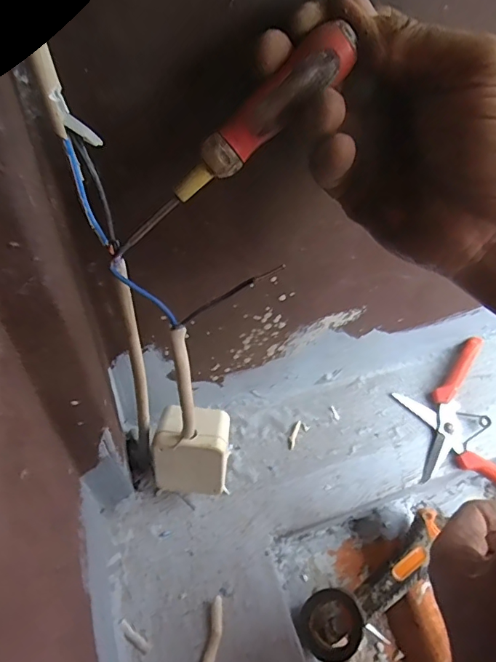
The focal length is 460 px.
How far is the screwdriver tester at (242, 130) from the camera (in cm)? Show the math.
Edges: (344, 21), (117, 257)
True size ≈ 14.5 cm
Apparent size = √((344 − 117)² + (257 − 21)²) = 327 px
Distance = focal length × true size ÷ apparent size = 460 × 14.5 ÷ 327 = 20.4 cm
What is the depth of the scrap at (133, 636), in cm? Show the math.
Edges: (119, 623), (149, 652)
True size ≈ 3.1 cm
Apparent size = √((149 − 119)² + (652 − 623)²) = 42 px
Distance = focal length × true size ÷ apparent size = 460 × 3.1 ÷ 42 = 34.0 cm
